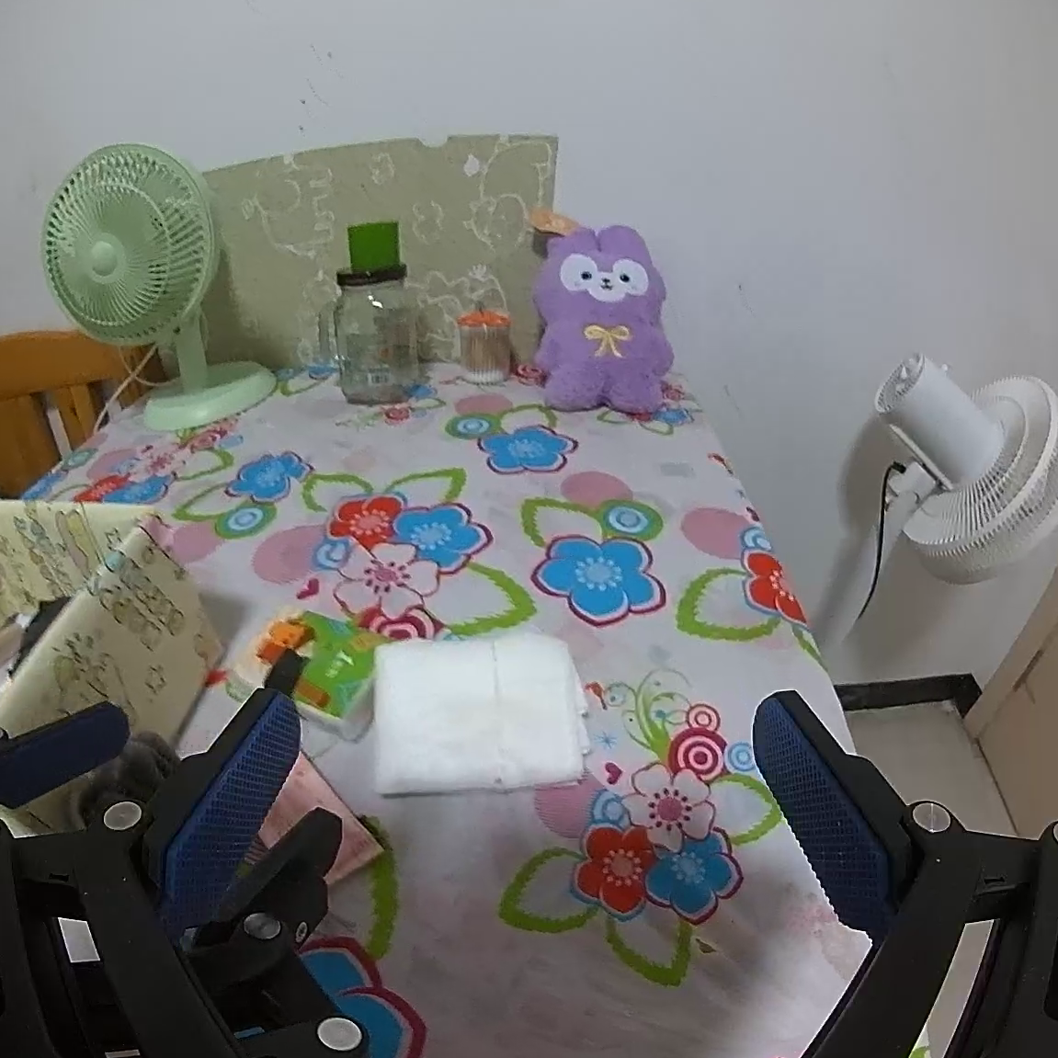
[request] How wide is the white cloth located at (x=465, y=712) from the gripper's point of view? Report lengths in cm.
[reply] My estimate is 8.9 centimeters.
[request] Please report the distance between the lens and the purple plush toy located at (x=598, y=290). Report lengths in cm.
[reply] Depth: 52.0 centimeters.
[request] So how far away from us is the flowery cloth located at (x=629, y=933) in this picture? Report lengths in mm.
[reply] Somewhere near 169 millimeters.
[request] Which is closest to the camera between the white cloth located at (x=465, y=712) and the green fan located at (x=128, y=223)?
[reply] That's the white cloth.
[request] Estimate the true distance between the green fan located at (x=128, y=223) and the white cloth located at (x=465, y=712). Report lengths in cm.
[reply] Close to 50.8 centimeters.
